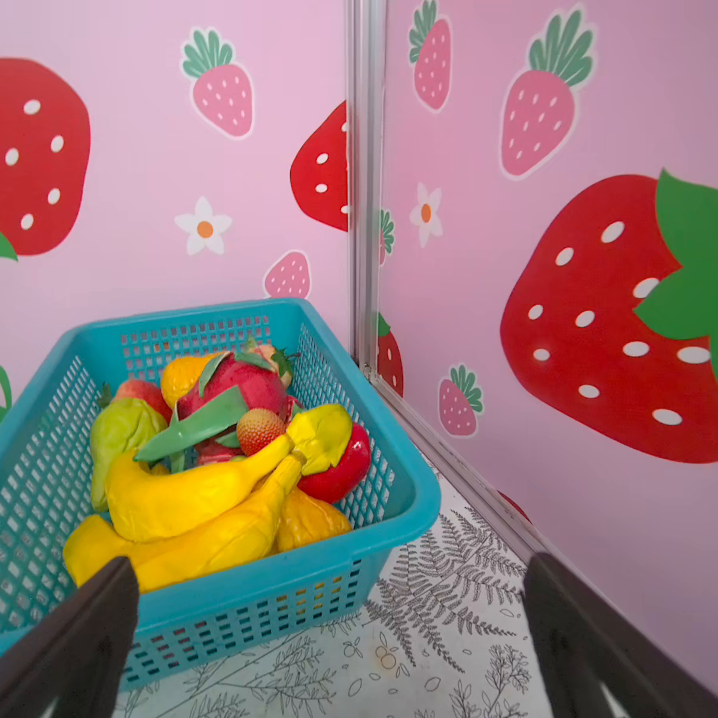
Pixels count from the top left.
Query: Quick sanity check: is the green pear closer than 20cm to the end effector tips? True or false?
Result: False.
Query: Is the red apple positioned less than 10cm from the arm's fingertips? True or false?
Result: False.
Query: Distance from the jaw tips to the dragon fruit along the approach axis, in cm?
Result: 24.0
